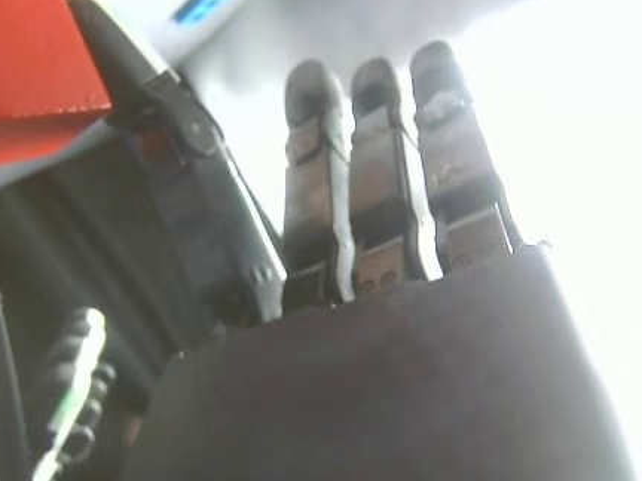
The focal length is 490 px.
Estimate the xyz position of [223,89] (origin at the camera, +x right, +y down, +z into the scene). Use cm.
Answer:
(-10.1, -15.7, 50.1)

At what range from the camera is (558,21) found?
311 mm

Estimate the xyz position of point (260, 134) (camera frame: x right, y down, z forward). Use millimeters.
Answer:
(-65, -114, 517)

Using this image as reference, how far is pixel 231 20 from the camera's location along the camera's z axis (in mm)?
443

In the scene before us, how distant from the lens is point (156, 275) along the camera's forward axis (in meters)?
0.73

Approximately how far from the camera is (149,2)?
12.05 inches

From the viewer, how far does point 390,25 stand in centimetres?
36.4

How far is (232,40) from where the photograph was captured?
45.6cm

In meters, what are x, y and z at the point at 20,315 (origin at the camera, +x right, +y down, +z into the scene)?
(-0.403, 0.101, 0.636)

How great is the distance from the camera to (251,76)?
1.547 feet

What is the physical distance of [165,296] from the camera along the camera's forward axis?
28.79 inches

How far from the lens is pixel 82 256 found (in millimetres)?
687
